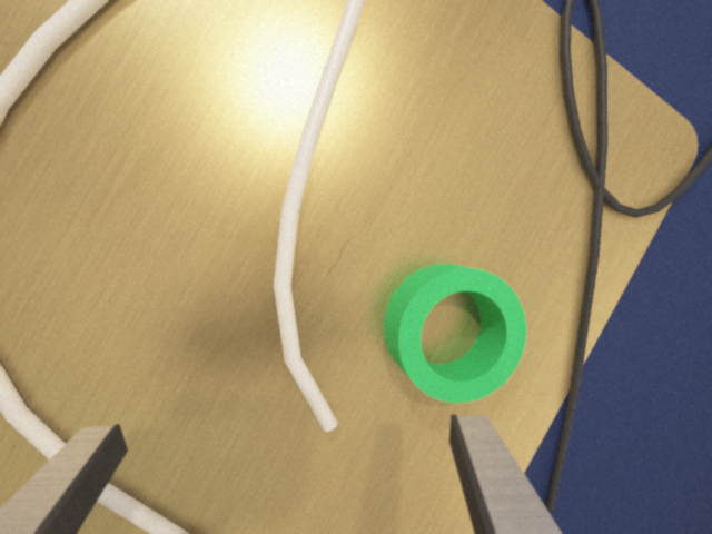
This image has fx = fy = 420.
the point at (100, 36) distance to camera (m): 0.131
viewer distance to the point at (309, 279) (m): 0.151
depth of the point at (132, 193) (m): 0.137
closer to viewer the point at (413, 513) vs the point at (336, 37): point at (336, 37)
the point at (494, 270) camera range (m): 0.165
